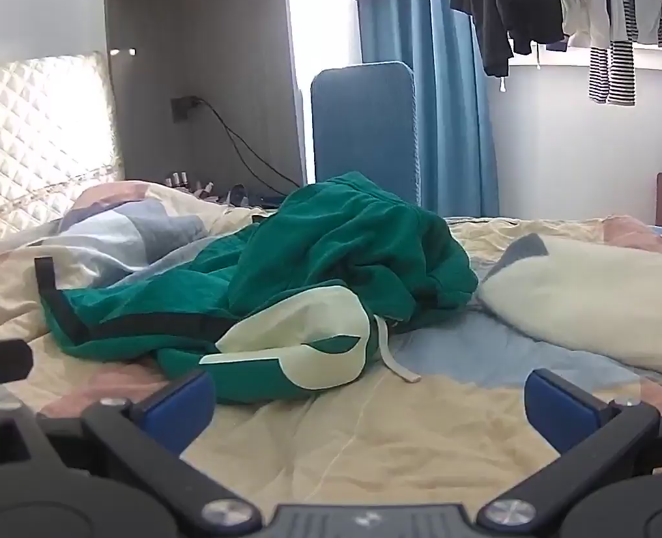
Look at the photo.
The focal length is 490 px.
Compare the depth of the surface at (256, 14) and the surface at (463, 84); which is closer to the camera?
The surface at (256, 14).
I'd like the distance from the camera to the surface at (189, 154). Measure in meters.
1.78 m.
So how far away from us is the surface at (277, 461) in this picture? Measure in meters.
0.38 m.
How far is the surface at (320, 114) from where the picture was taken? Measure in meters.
1.58 m.
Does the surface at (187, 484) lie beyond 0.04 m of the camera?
Yes.
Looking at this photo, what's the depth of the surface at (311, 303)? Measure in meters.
0.46 m.
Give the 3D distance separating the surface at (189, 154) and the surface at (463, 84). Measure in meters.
1.31 m.
